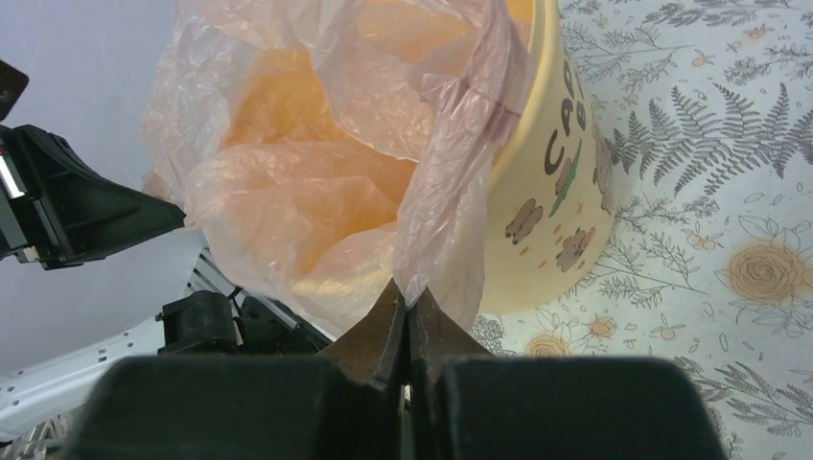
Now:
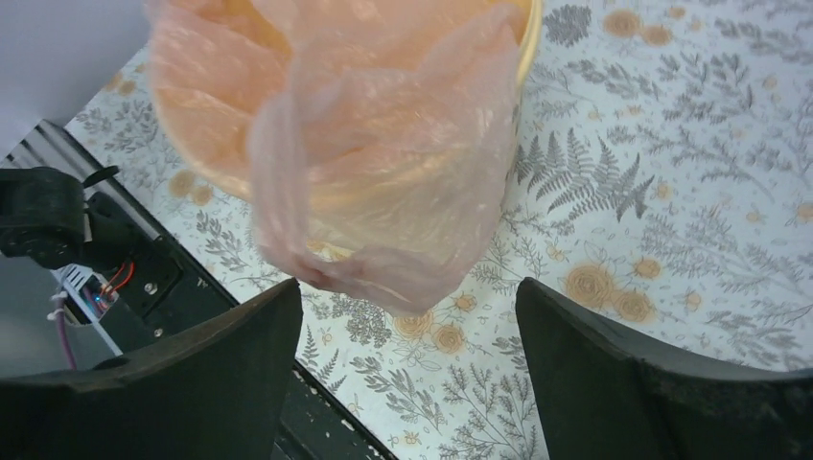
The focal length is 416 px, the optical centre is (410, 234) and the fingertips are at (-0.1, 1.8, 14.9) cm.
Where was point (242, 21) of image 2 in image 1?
[301, 130]
